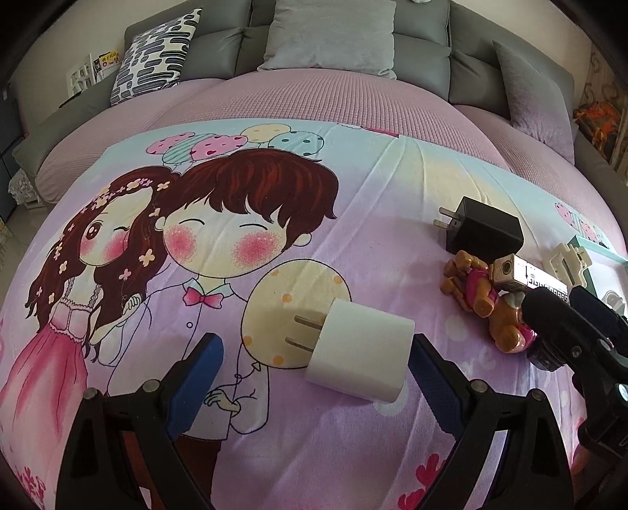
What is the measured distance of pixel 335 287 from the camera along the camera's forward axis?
139mm

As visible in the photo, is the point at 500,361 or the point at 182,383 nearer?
the point at 182,383

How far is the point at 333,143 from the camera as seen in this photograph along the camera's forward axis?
0.228 m

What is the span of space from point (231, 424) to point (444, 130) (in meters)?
0.465

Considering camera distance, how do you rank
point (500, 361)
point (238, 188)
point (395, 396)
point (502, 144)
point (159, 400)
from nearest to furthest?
1. point (159, 400)
2. point (395, 396)
3. point (500, 361)
4. point (238, 188)
5. point (502, 144)

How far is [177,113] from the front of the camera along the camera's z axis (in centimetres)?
34.6

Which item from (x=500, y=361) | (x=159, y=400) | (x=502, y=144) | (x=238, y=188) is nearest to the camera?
(x=159, y=400)

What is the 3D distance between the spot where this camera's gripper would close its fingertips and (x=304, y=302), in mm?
18

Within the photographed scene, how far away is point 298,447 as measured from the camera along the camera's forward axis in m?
0.091

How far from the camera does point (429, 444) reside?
0.293 ft

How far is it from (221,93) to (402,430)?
0.597m

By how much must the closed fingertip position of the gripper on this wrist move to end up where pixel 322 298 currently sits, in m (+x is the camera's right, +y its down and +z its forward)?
(0.006, -0.019, 0.005)

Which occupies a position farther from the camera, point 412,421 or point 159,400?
point 412,421

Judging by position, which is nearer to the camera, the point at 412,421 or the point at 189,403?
the point at 189,403

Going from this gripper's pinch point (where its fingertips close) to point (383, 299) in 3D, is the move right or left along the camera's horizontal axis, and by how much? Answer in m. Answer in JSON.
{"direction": "right", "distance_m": 0.041}

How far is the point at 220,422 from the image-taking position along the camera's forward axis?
0.095 metres

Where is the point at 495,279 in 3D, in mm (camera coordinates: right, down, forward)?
(105, 5, 111)

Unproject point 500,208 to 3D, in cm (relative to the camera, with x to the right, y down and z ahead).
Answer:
(19.8, -6.5, 19.2)

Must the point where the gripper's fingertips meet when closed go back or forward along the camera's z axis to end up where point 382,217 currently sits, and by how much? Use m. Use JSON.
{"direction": "forward", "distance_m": 0.038}

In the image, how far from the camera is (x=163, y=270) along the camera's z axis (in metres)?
0.139

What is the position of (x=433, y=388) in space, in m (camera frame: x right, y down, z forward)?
(0.048, 0.047, 0.079)

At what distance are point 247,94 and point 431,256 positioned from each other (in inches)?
17.68

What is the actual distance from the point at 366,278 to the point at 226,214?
106 mm

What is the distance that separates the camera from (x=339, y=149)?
0.725ft

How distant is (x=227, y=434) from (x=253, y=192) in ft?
0.537

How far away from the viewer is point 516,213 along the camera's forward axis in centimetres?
19.2

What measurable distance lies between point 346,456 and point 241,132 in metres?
0.312
